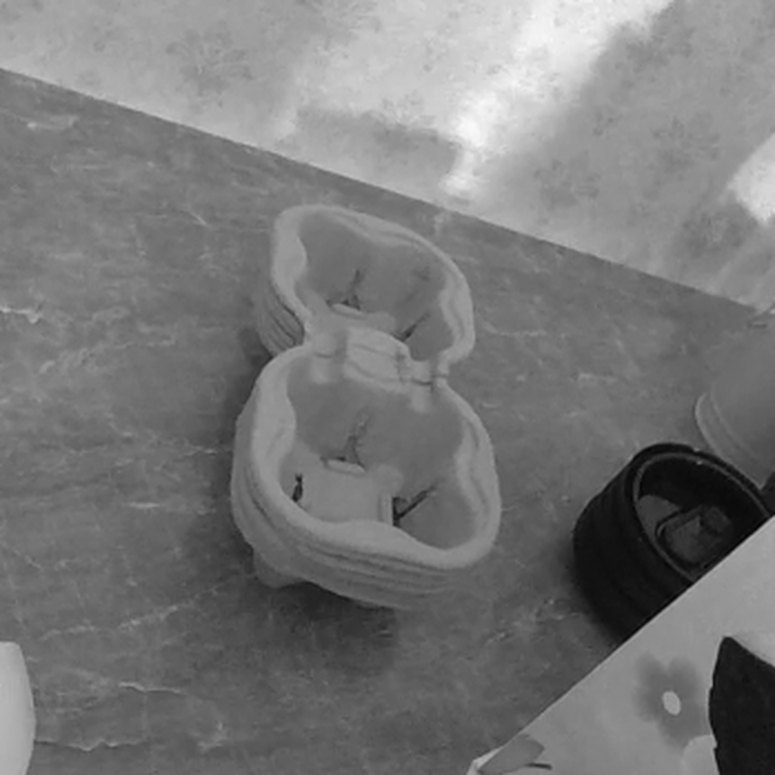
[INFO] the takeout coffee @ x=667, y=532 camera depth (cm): 41.8
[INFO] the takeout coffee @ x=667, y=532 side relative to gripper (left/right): right
